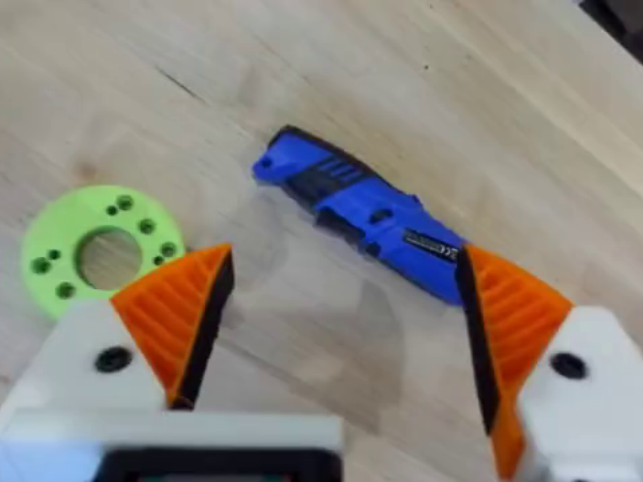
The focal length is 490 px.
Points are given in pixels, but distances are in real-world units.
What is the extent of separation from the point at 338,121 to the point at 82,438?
301mm

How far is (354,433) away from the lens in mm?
348

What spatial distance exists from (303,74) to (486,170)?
6.92 inches

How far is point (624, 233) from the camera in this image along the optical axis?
462mm

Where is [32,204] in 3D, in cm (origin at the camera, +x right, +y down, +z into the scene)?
(-17.5, -2.2, 29.9)

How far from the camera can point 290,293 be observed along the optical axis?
34.6cm

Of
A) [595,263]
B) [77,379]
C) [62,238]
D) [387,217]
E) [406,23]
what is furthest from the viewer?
[595,263]

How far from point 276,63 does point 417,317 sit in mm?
220

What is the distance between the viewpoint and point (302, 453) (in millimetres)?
104

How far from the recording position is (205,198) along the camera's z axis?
0.335 m

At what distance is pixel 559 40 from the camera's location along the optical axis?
46.8cm

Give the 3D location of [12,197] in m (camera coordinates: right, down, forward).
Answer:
(-0.185, -0.026, 0.296)

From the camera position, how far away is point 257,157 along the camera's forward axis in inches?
13.81

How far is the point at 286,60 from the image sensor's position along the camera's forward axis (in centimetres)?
36.8

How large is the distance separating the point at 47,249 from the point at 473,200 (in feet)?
1.028

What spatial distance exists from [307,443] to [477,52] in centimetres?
41.5

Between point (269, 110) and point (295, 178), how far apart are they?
68 mm

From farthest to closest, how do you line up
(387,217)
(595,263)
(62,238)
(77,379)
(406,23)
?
1. (595,263)
2. (406,23)
3. (387,217)
4. (62,238)
5. (77,379)

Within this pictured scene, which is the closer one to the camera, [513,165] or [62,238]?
[62,238]

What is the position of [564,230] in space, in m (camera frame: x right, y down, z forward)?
(0.219, -0.009, 0.438)

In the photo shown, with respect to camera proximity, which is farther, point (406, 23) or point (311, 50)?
point (406, 23)

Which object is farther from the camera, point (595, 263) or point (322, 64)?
point (595, 263)

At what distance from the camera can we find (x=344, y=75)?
383 mm
